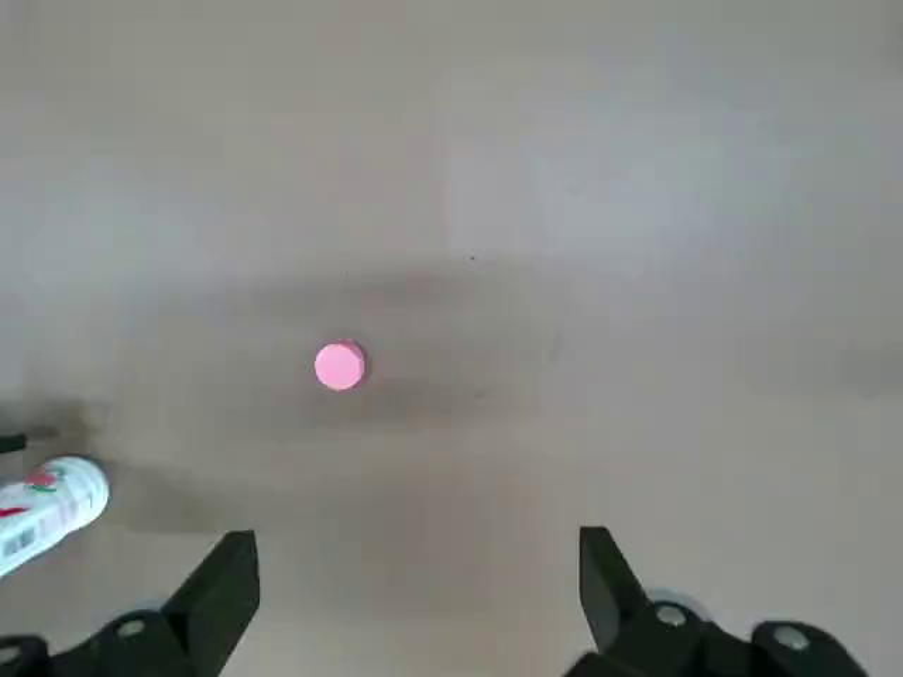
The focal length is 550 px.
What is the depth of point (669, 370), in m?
0.43
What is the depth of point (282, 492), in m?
0.49
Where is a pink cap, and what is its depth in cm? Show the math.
Pixel: (340, 366)
Edge pixels: (315, 366), (364, 366)
Apparent size = 364 - 315 = 49 px
Actual size ≈ 4.2 cm
Depth = focal length × actual size / apparent size = 550 × 4.2 / 49 = 47.1 cm
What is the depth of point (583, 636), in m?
0.48
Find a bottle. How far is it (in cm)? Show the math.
Pixel: (64, 494)
Edge pixels: (26, 480), (61, 539)
Apparent size = √((61 - 26)² + (539 - 480)²) = 69 px
Actual size ≈ 5.8 cm
Depth = focal length × actual size / apparent size = 550 × 5.8 / 69 = 46.2 cm
